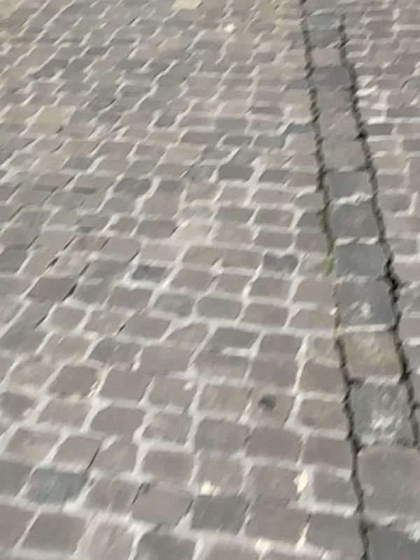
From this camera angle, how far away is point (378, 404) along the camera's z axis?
87.4 inches

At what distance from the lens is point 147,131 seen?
324 cm

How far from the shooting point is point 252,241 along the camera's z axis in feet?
8.97

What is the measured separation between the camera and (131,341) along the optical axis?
2.43 m

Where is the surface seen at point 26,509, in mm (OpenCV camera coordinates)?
(-325, 404, 2035)

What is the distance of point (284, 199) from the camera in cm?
289

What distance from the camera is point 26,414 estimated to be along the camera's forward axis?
2.25 meters

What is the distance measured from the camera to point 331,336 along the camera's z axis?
7.91 feet

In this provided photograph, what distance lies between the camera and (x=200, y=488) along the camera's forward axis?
2.06m

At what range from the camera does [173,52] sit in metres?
3.74

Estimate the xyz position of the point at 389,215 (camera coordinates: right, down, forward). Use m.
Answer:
(0.44, -0.16, 2.79)
